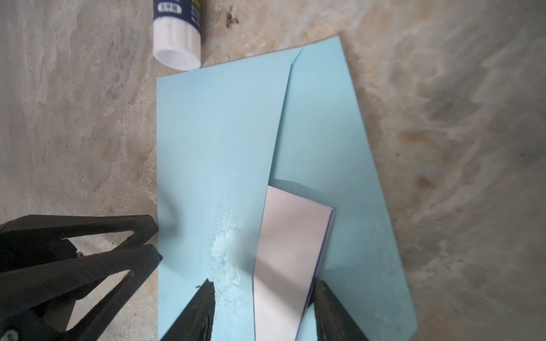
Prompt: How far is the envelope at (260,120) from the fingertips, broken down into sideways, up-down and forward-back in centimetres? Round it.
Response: It's 0 centimetres left, 7 centimetres up and 4 centimetres forward.

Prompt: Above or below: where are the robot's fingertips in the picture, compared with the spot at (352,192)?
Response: In the picture, the robot's fingertips are below the spot at (352,192).

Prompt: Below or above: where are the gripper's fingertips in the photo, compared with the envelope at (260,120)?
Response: The gripper's fingertips appear below the envelope at (260,120) in the photo.

